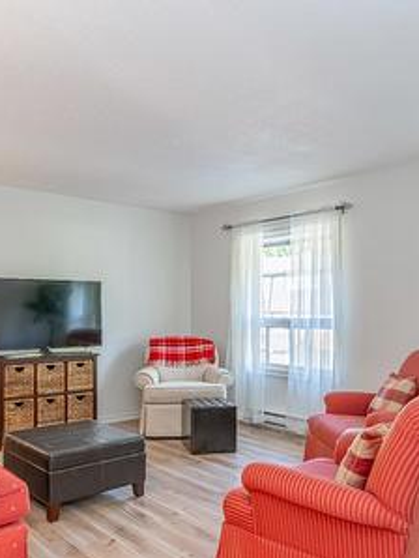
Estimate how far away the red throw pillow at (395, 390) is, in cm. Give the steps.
Endpoints: (397, 372), (368, 414)
Real span ≈ 35.2 cm
Apparent span = √((397 - 368)² + (414 - 372)²) = 51 px
Focal length ≈ 500 px
Distance from the camera = focal length · real span / apparent span = 500 · 35.2 / 51 = 345.1 cm
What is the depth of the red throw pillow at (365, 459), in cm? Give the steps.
Endpoints: (377, 423), (348, 486)
Real span ≈ 25.5 cm
Apparent span = √((377 - 348)² + (486 - 423)²) = 69 px
Distance from the camera = focal length · real span / apparent span = 500 · 25.5 / 69 = 184.8 cm
